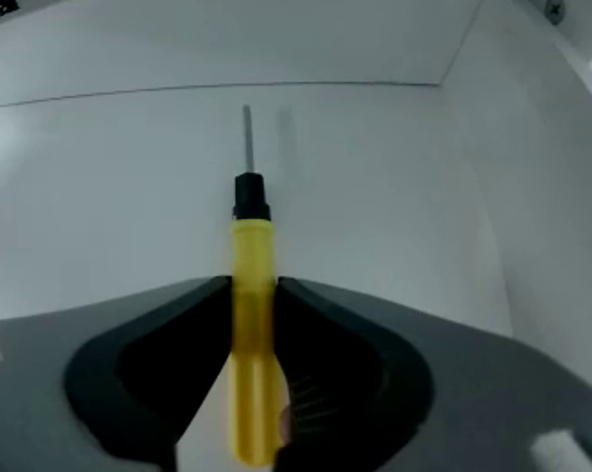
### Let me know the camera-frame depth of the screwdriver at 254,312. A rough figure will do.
11 cm.

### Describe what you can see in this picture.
A gripper with black fingers holds a yellow-handled screwdriver with a black collar, pointing away over a plain white surface with a white wall at the right.

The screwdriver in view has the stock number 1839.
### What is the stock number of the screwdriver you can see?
The screwdriver's stock number is 1839.

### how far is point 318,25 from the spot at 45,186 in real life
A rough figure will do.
20 cm.

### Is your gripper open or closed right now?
Closed around a tool's handle

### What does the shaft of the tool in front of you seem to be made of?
The shaft seems to be made of metal.

